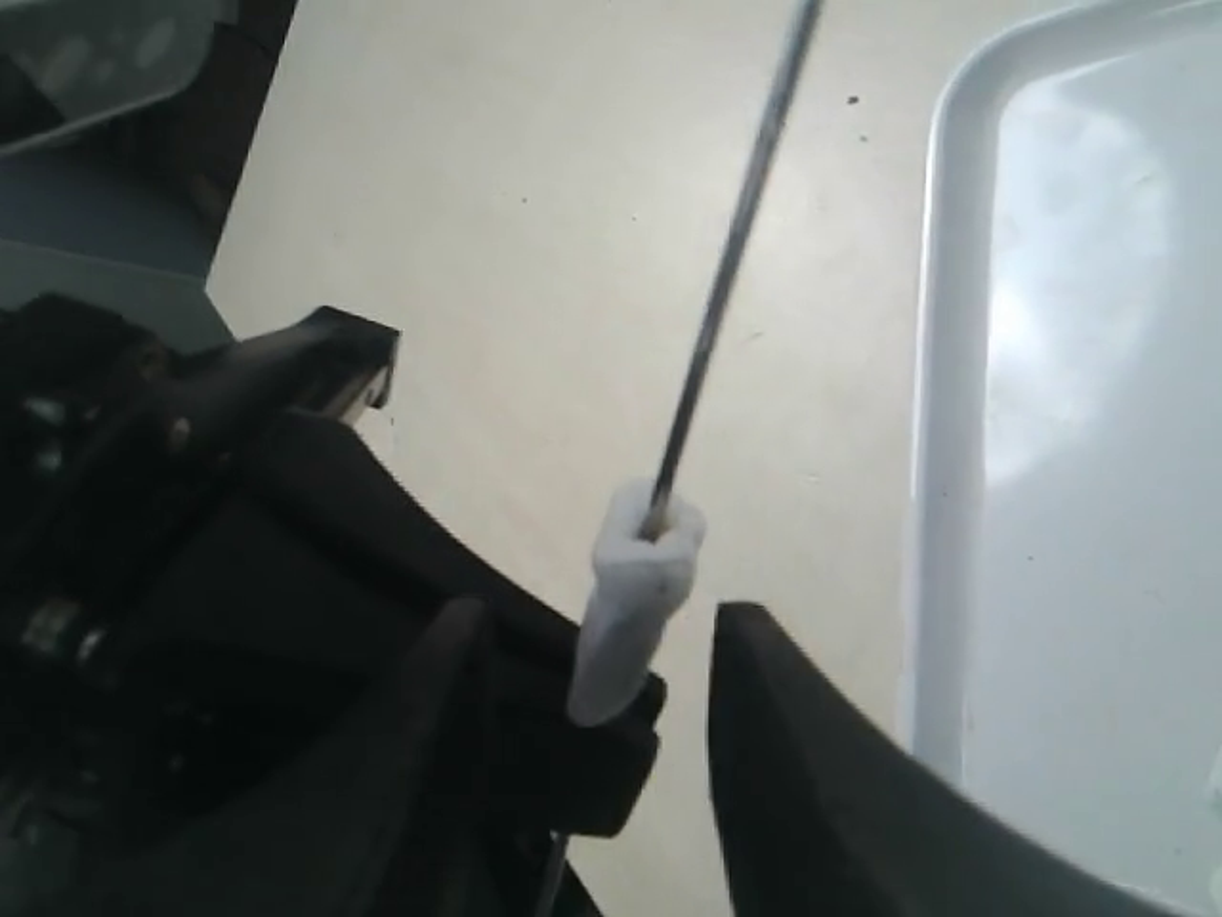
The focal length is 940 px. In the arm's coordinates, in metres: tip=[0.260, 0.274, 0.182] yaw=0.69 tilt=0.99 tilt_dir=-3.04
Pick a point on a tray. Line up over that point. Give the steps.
Tray: at (1062, 667)
Spot straight below the gripper: (1188, 616)
Error right in the picture ≈ -0.032 m
Error up in the picture ≈ -0.017 m
Picture right, in the arm's axes = (cos(yaw), sin(yaw)) = (cos(0.69), sin(0.69)) = (0.771, 0.637)
Picture up, in the arm's axes = (-sin(yaw), cos(yaw)) = (-0.637, 0.771)
Move = error right × picture right + error up × picture up = -0.032 × (0.771, 0.637) + (-0.017) × (-0.637, 0.771) = (-0.014, -0.033) m
Target = tip + move = (0.260, 0.274) + (-0.014, -0.033) = (0.246, 0.241) m
Distance to move = √((-0.014)² + (-0.033)²) = 0.036 m
Lined up already (within 0.02 m)? 0.036 ≥ 0.02, so no
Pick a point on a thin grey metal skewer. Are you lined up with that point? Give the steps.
Thin grey metal skewer: at (718, 295)
Spot straight below the gripper: (1188, 616)
Error right in the picture ≈ -0.165 m
Error up in the picture ≈ 0.116 m
Picture right, in the arm's axes = (cos(yaw), sin(yaw)) = (cos(0.69), sin(0.69)) = (0.771, 0.637)
Picture up, in the arm's axes = (-sin(yaw), cos(yaw)) = (-0.637, 0.771)
Move = error right × picture right + error up × picture up = -0.165 × (0.771, 0.637) + 0.116 × (-0.637, 0.771) = (-0.201, -0.016) m
Target = tip + move = (0.260, 0.274) + (-0.201, -0.016) = (0.059, 0.258) m
Distance to move = √((-0.201)² + (-0.016)²) = 0.202 m
Lined up (within 0.02 m)? 0.202 ≥ 0.02, so no
